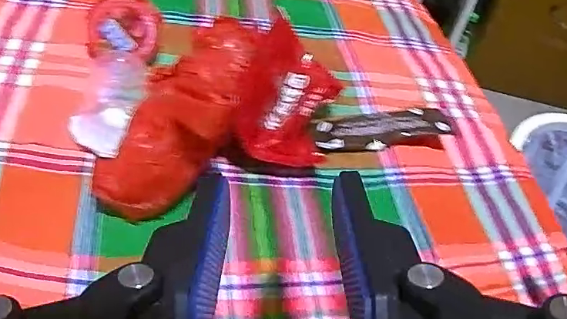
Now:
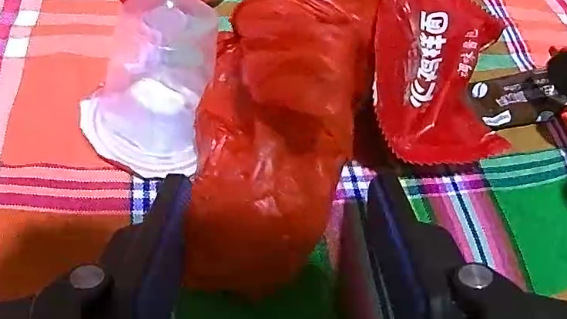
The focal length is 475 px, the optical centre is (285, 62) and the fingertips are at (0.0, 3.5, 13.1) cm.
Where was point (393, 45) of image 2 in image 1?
[259, 93]
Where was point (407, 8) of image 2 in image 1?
[275, 71]
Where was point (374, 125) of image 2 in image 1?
[236, 137]
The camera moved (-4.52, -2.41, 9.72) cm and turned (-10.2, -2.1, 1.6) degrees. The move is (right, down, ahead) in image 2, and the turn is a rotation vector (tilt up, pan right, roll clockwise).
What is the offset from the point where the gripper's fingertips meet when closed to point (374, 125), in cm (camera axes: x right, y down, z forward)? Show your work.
Same point in image 1: (236, 137)
Lens distortion: small
Corrected for the turn = (236, 137) rotated by (10.2, 2.1, -1.6) degrees = (255, 53)
Parallax in x = 255 - 374 = -119 px
Pixels from centre = 255 - 285 = -30 px
Depth = (focal length × move right - pixels from centre × move ahead) / parallax = (475 × (-4.52) - (-30) × 9.72) / (-119) = (-2147 - (-291.6)) / (-119) = -1855.4 / (-119) = 15.6 cm
Right of the camera = (x - centre x) × depth / focal length = (374 - 285) × 15.6 / 475 = 2.9 cm
Down from the camera = (y - centre y) × depth / focal length = (125 - 62) × 15.6 / 475 = 2.1 cm
Offset = (right, down, depth) - fingertips = (2.9, 2.1, 15.6) - (0.0, 3.5, 13.1) = (2.9, -1.4, 2.5) cm
Between the fingers? no
